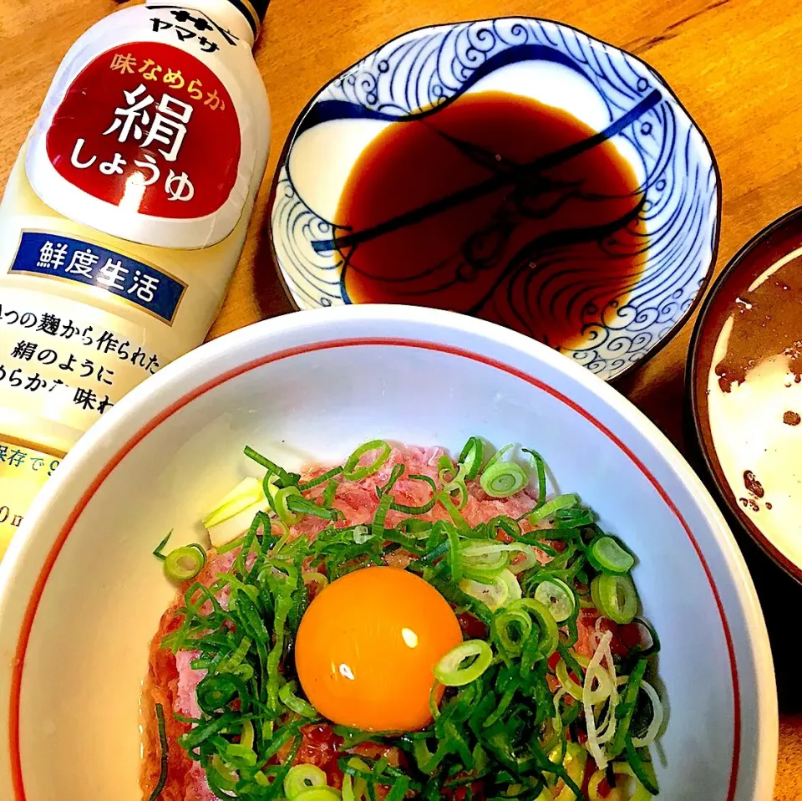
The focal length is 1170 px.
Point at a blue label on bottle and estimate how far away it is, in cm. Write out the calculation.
Location: (99, 271)
Endpoints: (19, 244), (180, 298)
Span in pixels = √((180 − 19)² + (298 − 244)²) = 170 px
True span ≈ 4.4 cm
Distance = focal length × true span ÷ span in pixels = 1170 × 4.4 ÷ 170 = 30.3 cm
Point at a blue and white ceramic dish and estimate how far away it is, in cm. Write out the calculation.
Location: (551, 84)
Endpoints: (297, 121), (718, 198)
Span in pixels = √((718 − 297)² + (198 − 121)²) = 428 px
True span ≈ 12.9 cm
Distance = focal length × true span ÷ span in pixels = 1170 × 12.9 ÷ 428 = 35.3 cm
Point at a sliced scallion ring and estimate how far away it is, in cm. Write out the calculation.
Location: (494, 590)
Endpoints: (461, 589), (520, 589)
Span in pixels = 520 − 461 = 59 px
True span ≈ 1.4 cm
Distance = focal length × true span ÷ span in pixels = 1170 × 1.4 ÷ 59 = 27.8 cm
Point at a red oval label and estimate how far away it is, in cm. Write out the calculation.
Location: (149, 132)
Endpoints: (62, 100), (237, 165)
Span in pixels = √((237 − 62)² + (165 − 100)²) = 187 px
True span ≈ 5.0 cm
Distance = focal length × true span ÷ span in pixels = 1170 × 5.0 ÷ 187 = 31.3 cm
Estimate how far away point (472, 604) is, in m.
0.273
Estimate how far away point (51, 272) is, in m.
0.303
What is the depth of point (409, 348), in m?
0.280
